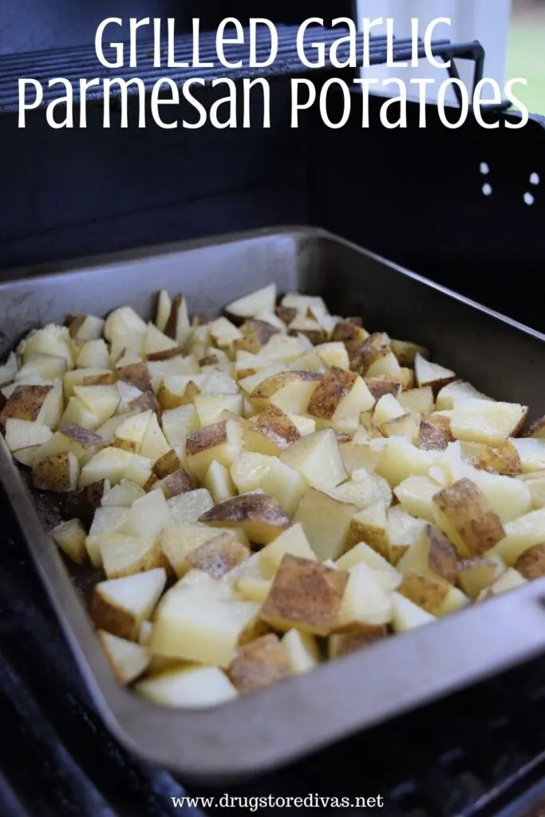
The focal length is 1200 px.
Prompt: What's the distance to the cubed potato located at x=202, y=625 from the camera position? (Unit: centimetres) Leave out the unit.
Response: 34.2

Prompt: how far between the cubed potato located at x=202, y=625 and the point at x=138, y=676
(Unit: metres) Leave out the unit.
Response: 0.023

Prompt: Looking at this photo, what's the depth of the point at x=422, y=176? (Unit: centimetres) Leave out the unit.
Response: 54.3

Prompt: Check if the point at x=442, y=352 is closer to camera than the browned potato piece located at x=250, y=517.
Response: No

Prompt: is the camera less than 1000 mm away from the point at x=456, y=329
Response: Yes

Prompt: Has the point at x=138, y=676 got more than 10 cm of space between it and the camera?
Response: Yes

